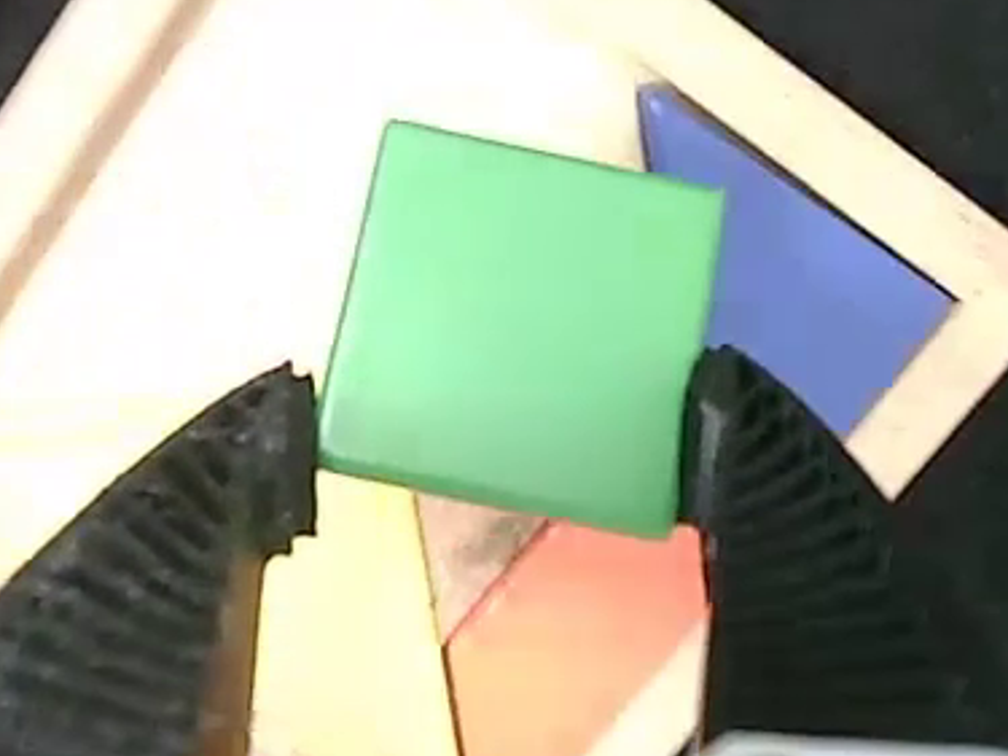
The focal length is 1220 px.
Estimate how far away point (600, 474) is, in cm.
13.1
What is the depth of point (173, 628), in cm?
9.2
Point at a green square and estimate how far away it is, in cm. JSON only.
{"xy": [530, 286], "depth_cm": 13.5}
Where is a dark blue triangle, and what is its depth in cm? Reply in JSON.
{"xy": [823, 305], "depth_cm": 16.0}
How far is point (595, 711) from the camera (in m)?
0.171
